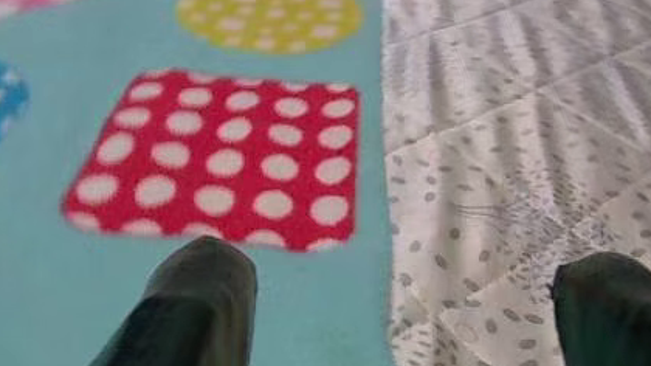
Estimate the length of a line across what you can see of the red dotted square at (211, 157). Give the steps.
Physical span ~ 13.4 cm
Opposite edges: (94, 147), (354, 170)
Span in the image = sqrt((354 - 94)**2 + (170 - 147)**2) = 261 px
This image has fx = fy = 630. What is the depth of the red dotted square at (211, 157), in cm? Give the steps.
Depth = focal length * physical span / span in the image = 630 * 13.4 / 261 = 32.3 cm
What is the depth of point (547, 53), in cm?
46.5
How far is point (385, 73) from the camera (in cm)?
41.5
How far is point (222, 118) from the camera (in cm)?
35.2
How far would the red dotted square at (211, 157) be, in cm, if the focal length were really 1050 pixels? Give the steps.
Depth = focal length * physical span / span in the image = 1050 * 13.4 / 261 = 53.9 cm
